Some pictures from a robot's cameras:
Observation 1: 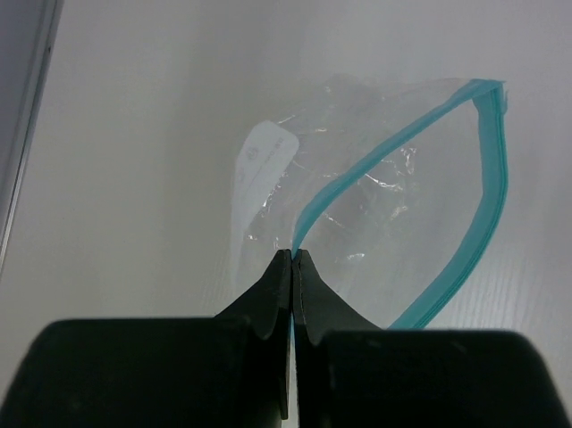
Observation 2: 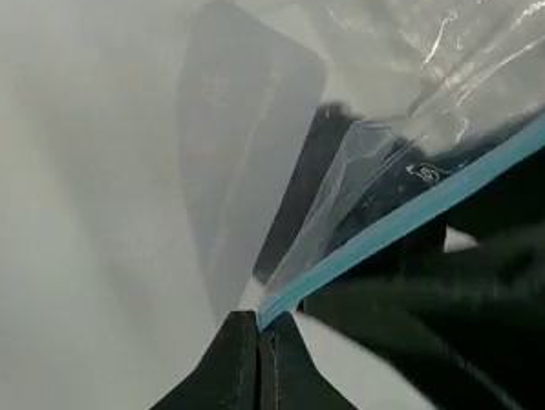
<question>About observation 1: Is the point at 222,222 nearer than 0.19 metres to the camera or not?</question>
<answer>no</answer>
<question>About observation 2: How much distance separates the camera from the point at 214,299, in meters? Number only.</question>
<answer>0.316</answer>
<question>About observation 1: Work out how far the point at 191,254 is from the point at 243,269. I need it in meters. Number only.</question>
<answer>0.053</answer>
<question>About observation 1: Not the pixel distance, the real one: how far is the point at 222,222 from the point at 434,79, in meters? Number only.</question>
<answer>0.226</answer>
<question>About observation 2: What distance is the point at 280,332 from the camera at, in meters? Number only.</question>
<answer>0.127</answer>
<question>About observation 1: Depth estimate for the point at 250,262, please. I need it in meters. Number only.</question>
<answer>0.320</answer>
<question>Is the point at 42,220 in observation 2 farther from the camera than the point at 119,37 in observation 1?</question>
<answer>no</answer>
